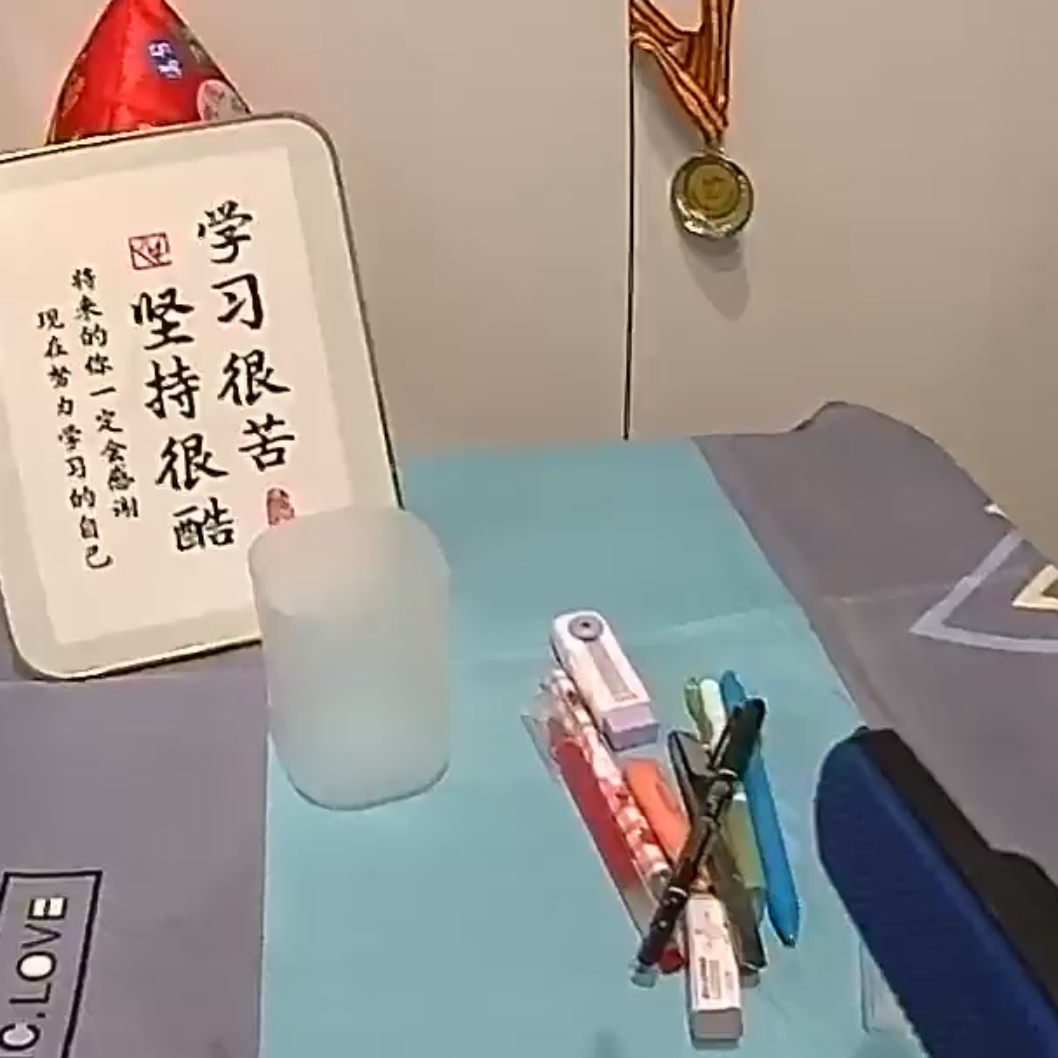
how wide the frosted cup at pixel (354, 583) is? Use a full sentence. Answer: Edge to edge, the frosted cup at pixel (354, 583) spans 0.066m.
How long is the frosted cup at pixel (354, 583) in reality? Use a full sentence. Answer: At its longest, the frosted cup at pixel (354, 583) measures roughly 0.114m.
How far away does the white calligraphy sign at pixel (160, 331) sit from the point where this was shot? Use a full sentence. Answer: The depth of the white calligraphy sign at pixel (160, 331) is 0.481m.
